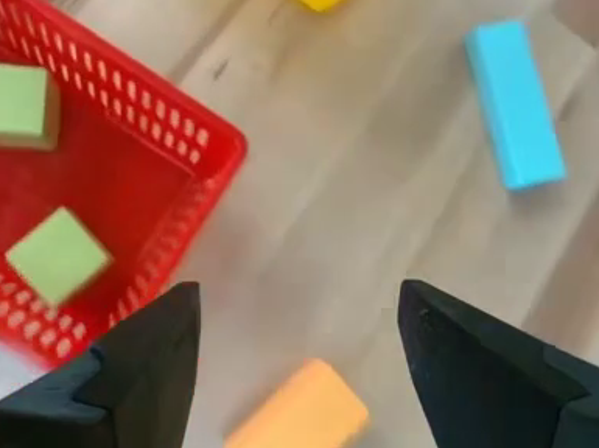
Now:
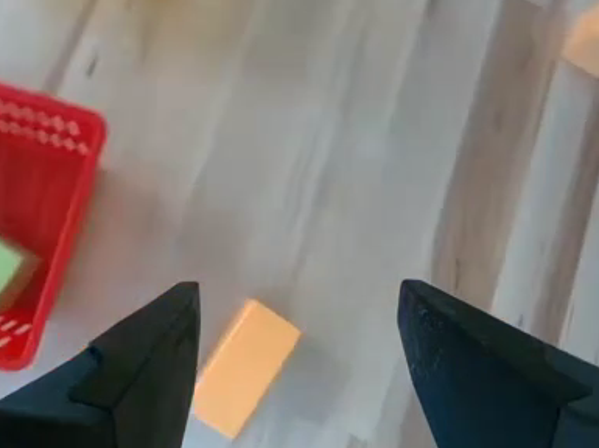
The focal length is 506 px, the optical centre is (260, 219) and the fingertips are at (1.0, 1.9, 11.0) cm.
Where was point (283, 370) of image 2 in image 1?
out of view
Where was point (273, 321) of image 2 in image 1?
[340, 390]
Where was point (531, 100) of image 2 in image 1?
out of view
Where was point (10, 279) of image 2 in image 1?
[87, 277]
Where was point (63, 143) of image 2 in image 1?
[174, 145]
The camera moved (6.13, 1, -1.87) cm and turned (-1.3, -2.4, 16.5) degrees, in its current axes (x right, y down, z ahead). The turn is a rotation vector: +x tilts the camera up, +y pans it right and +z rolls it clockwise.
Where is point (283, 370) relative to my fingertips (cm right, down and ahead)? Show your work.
In image 1: out of view, so can't triangulate
Depth by eye: about 26.9 cm
Right of the camera = (x - centre x) * depth / focal length = (283 - 260) * 26.9 / 506 = 1.2 cm
Down from the camera = (y - centre y) * depth / focal length = (370 - 219) * 26.9 / 506 = 8.0 cm
Offset = (right, down, depth) - fingertips = (1.2, 8.0, 26.9) - (1.0, 1.9, 11.0) = (0.2, 6.1, 15.9) cm
Would the fingertips close on that exact spot? no
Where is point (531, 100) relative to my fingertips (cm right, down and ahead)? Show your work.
In image 1: out of view, so can't triangulate
Depth by eye: about 30.1 cm
Right of the camera: about 16.3 cm
Down from the camera: about -7.2 cm
Offset = (right, down, depth) - fingertips = (16.3, -7.2, 30.1) - (1.0, 1.9, 11.0) = (15.3, -9.1, 19.1) cm
Would the fingertips close on that exact spot? no
